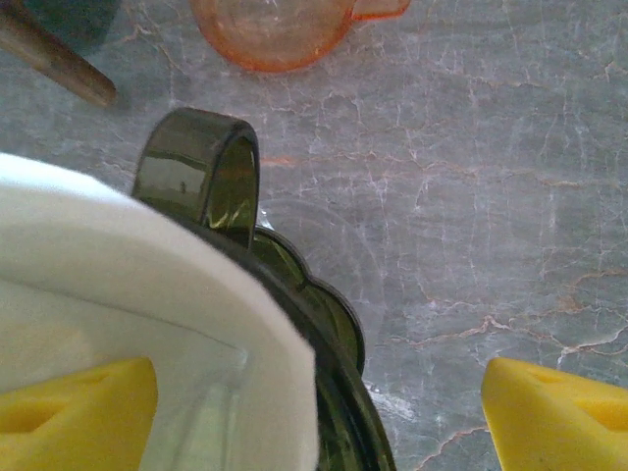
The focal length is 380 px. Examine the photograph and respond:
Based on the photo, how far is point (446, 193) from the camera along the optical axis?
231 millimetres

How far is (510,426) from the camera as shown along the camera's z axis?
0.081 m

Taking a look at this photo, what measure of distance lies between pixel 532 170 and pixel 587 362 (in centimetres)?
11.9

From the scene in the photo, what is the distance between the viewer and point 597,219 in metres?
0.222

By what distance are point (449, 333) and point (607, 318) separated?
91mm

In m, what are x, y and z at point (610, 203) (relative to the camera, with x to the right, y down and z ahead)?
(0.170, -0.017, 0.221)

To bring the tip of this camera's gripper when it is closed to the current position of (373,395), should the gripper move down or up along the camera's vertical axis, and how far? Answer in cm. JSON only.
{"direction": "down", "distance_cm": 6.8}

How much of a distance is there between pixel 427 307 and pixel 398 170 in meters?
0.086

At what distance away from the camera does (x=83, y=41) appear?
0.254m

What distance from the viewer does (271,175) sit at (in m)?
0.243

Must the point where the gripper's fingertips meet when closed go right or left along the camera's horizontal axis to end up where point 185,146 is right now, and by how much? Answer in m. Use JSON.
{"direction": "left", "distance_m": 0.022}

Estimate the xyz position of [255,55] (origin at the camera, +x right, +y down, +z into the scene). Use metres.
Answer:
(-0.039, -0.111, 0.239)

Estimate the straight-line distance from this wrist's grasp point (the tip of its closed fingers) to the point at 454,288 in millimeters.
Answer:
162

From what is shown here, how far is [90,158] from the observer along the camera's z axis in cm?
25.6

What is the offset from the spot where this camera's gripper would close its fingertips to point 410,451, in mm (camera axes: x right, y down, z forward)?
(58, 103, 145)

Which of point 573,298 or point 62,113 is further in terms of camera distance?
point 62,113

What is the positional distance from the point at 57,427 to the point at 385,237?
19.6 centimetres

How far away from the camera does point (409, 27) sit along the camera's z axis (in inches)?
9.07

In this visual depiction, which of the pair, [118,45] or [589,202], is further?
[118,45]

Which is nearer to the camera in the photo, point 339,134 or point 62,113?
point 339,134

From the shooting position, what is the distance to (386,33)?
23.2 cm

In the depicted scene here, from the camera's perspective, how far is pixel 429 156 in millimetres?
232

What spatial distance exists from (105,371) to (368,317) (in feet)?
0.580

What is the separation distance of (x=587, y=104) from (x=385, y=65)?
11.9 centimetres

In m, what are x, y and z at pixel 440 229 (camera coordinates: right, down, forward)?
(0.074, -0.002, 0.232)
